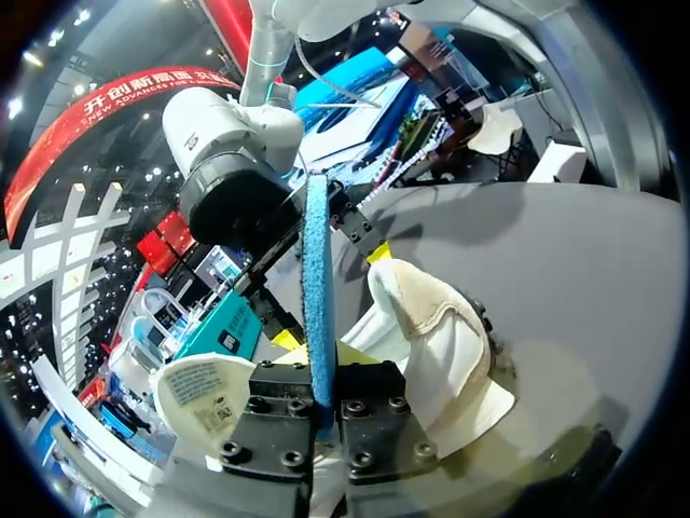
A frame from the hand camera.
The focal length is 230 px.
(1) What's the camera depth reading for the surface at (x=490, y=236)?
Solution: about 22.9cm
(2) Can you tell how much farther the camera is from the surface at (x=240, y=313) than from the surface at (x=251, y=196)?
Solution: about 44.7cm
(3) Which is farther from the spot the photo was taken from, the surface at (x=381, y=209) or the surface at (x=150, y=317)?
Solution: the surface at (x=150, y=317)
